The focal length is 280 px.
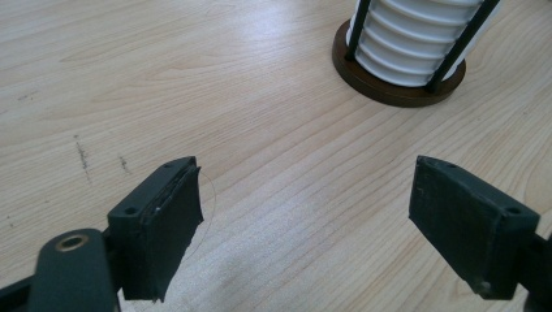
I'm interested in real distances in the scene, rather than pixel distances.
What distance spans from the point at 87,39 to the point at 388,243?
280 millimetres

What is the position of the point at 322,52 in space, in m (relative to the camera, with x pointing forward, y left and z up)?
(0.242, -0.039, 0.089)

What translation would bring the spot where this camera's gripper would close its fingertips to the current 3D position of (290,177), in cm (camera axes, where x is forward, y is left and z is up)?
(6.4, 0.0, -0.6)

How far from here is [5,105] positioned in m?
0.20

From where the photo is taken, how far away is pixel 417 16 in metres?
0.17

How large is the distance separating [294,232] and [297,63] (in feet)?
0.46

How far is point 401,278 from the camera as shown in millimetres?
149

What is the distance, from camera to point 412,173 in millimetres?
183

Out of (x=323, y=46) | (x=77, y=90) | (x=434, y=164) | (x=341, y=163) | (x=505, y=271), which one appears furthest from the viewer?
(x=323, y=46)

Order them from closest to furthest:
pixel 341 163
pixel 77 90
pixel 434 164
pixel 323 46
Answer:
pixel 434 164 < pixel 341 163 < pixel 77 90 < pixel 323 46

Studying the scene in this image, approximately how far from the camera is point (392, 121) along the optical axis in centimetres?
20.6

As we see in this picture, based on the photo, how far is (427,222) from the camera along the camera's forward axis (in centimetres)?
9.1

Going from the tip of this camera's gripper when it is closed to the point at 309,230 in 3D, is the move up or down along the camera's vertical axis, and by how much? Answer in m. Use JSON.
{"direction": "down", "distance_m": 0.035}

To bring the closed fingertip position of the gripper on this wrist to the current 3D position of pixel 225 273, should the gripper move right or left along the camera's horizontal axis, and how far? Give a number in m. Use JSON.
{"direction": "left", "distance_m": 0.036}

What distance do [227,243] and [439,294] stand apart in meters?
0.11

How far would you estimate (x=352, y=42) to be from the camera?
209mm

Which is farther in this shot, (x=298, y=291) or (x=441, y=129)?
(x=441, y=129)

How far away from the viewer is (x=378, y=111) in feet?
0.69

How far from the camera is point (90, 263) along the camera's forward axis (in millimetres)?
55

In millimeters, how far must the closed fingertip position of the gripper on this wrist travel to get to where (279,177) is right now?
65

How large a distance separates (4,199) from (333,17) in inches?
11.24

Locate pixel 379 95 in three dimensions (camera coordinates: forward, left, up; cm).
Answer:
(21.0, -7.7, 4.5)

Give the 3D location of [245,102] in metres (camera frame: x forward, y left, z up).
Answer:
(0.209, 0.023, 0.040)

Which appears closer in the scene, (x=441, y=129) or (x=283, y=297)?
(x=283, y=297)

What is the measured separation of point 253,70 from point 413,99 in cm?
12.4

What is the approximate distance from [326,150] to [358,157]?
0.87 inches

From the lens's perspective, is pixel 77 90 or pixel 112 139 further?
pixel 77 90
